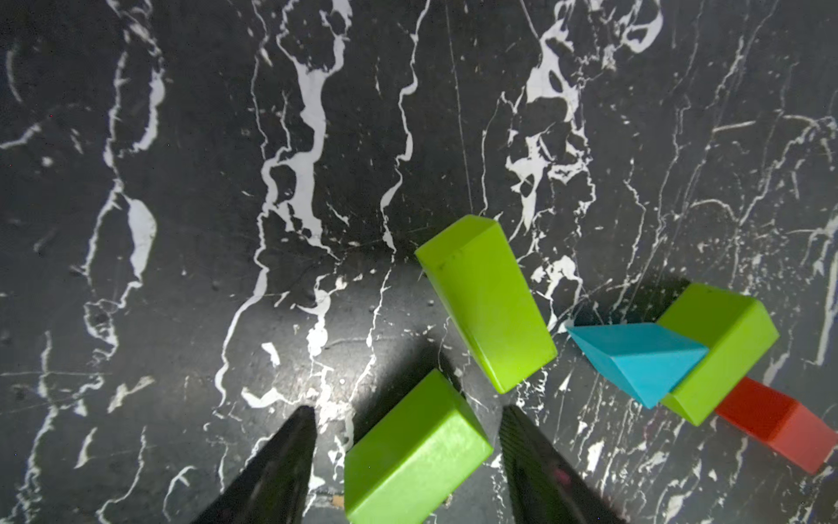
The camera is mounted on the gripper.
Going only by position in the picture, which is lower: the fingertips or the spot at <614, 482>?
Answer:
The spot at <614, 482>
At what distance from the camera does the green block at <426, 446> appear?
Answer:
Approx. 11.3 centimeters
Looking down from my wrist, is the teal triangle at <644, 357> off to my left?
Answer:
No
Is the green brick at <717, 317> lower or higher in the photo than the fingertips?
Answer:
Higher
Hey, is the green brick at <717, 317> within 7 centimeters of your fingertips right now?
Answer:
No
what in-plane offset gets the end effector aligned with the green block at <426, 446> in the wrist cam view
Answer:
0.6 centimeters right, then 2.4 centimeters down
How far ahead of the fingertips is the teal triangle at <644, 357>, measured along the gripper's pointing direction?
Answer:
Approx. 3.4 centimeters
